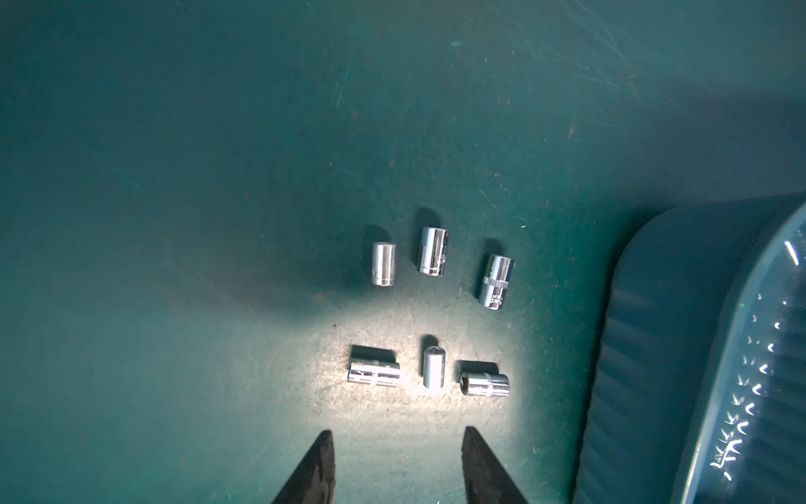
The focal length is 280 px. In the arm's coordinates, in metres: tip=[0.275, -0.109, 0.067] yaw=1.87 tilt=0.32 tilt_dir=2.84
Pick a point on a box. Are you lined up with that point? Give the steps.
Box: at (697, 349)
Spot straight below the gripper: (380, 343)
Offset right in the picture ≈ 0.115 m
Offset up in the picture ≈ 0.016 m (measured parallel to the ground, though from here the point appears below the landing spot)
Picture right, in the arm's axes = (cos(yaw), sin(yaw)) = (cos(1.87), sin(1.87)) = (-0.295, 0.956)
Picture up, in the arm's axes = (-sin(yaw), cos(yaw)) = (-0.956, -0.295)
Move = offset right × picture right + offset up × picture up = 0.115 × (-0.295, 0.956) + 0.016 × (-0.956, -0.295) = (-0.049, 0.105) m
Target = tip + move = (0.275, -0.109) + (-0.049, 0.105) = (0.226, -0.004) m
Distance to move = √((-0.049)² + 0.105²) = 0.116 m
Lined up (within 0.02 m)? 0.116 ≥ 0.02, so no
